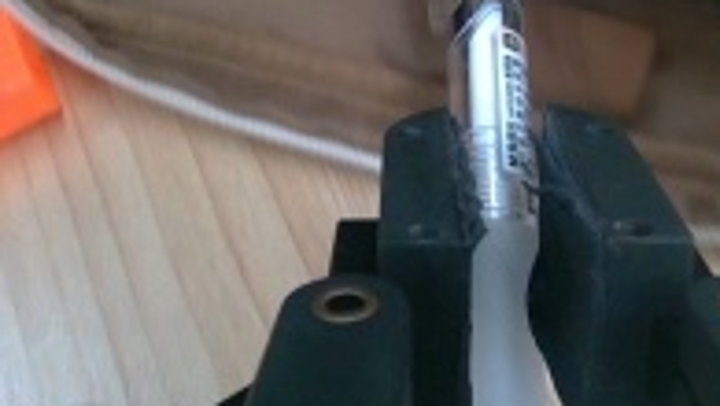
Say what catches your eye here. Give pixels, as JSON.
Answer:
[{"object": "clear pen", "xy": [485, 35]}]

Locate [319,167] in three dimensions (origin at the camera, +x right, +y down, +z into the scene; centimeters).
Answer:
(-0.7, -0.7, 15.5)

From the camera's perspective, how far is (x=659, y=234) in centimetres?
7.0

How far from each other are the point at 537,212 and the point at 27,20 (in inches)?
4.61

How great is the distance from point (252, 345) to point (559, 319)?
77 mm

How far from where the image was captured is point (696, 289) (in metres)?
0.069

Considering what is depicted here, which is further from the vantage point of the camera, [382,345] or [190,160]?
[190,160]

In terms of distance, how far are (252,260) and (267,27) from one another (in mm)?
46

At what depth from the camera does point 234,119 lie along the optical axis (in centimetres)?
15.5

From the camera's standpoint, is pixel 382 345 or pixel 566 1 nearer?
pixel 382 345

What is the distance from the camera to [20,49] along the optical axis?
0.157 m

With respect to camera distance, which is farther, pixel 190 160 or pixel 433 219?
pixel 190 160

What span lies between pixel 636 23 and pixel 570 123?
2.32 inches

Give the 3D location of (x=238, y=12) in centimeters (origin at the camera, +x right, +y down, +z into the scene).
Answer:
(-2.4, -3.9, 16.2)

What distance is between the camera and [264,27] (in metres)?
0.160

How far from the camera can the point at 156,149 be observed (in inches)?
6.39

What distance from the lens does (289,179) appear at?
15.5 cm

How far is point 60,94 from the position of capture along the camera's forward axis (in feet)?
0.560
